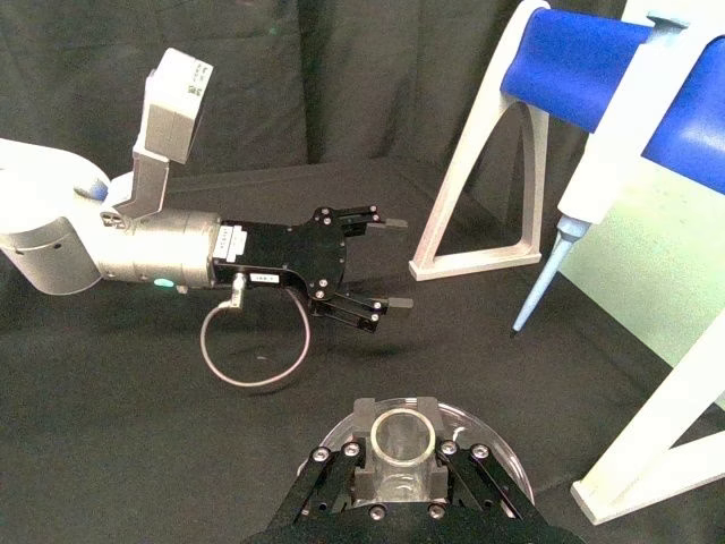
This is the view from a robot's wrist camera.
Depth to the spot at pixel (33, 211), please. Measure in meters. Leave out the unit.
0.284
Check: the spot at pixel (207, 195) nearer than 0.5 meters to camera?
no
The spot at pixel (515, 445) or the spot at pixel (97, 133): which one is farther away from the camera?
spot at pixel (97, 133)
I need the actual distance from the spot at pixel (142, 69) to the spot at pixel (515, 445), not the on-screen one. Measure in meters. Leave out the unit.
0.649
